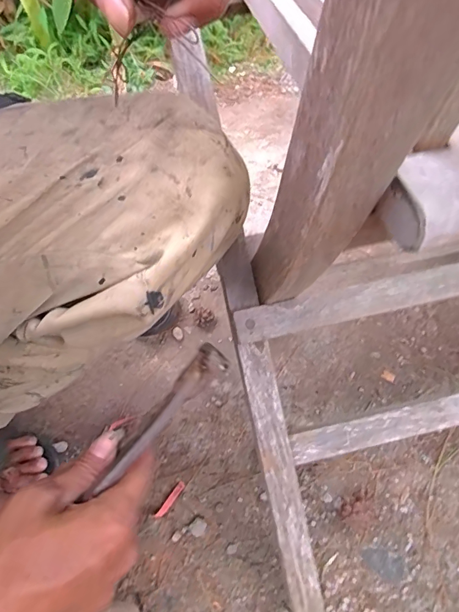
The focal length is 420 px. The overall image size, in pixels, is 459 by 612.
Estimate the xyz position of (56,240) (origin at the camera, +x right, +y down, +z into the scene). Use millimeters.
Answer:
(-109, -41, 265)

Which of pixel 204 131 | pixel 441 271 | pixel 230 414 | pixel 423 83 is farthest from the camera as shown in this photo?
pixel 230 414

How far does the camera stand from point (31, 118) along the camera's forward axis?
10.87 inches

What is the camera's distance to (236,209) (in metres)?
0.301

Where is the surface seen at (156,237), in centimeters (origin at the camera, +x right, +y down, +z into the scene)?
(-4.8, -4.5, 27.6)

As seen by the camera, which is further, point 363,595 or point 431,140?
point 363,595

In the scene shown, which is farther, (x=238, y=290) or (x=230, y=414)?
(x=230, y=414)

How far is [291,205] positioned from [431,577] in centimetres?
41.8

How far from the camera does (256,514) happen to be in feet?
1.557

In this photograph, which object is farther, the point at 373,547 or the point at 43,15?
the point at 43,15

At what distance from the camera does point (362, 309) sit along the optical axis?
0.372 metres

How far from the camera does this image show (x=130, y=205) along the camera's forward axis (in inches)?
10.34

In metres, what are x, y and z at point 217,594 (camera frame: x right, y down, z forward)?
(-0.013, 0.292, 0.424)

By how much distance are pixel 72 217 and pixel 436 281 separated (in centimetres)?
31.3

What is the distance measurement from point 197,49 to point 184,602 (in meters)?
0.531

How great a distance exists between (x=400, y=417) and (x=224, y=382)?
25.2cm

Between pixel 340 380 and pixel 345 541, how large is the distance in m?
0.206

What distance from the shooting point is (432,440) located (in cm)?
52.3

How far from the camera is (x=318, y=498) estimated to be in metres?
0.484

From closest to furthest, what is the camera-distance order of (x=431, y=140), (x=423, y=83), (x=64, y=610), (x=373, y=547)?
(x=423, y=83)
(x=431, y=140)
(x=64, y=610)
(x=373, y=547)

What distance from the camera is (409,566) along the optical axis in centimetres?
43.0

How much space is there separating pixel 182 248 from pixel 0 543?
191mm

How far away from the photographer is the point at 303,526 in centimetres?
39.3
